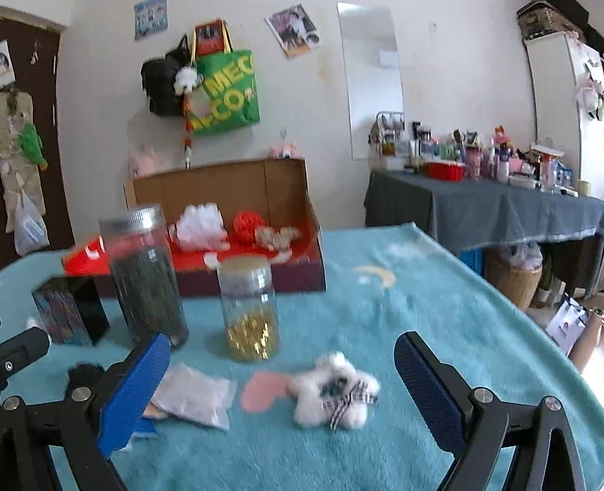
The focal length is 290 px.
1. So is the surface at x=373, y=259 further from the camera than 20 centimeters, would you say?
yes
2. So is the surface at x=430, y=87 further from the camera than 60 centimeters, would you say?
yes
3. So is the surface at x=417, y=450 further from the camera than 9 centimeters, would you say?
yes
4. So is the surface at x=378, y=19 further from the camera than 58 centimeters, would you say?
yes
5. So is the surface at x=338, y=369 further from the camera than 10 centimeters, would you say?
yes
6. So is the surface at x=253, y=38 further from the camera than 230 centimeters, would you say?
no
